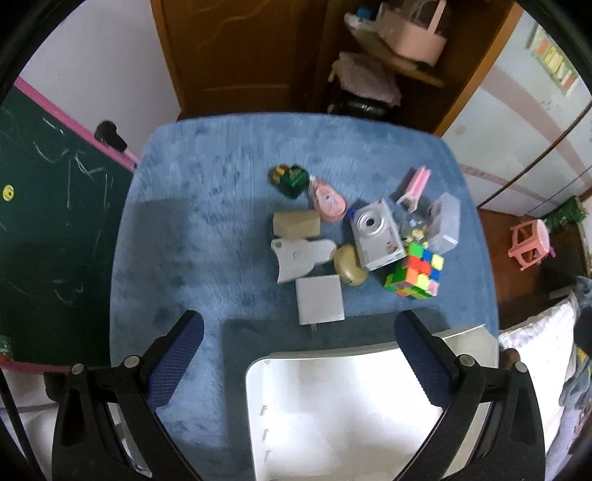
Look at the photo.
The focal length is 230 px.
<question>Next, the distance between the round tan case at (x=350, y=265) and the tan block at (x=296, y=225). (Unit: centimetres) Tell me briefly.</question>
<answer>Looks like 7.8 centimetres.</answer>
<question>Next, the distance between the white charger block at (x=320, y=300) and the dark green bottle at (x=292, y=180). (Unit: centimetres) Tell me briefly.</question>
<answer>Looks like 15.3 centimetres.</answer>
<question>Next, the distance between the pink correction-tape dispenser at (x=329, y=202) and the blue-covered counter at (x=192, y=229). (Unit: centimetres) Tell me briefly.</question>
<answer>Looks like 18.0 centimetres.</answer>
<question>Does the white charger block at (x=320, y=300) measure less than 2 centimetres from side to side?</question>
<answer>no</answer>
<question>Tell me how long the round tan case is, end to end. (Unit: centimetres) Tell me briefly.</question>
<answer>5.0 centimetres end to end.</answer>
